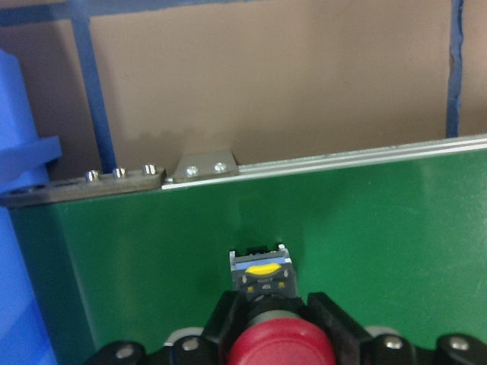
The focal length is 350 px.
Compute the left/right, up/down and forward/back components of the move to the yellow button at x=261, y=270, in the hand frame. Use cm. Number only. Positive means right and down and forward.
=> (-0.5, -1.9, 0.0)
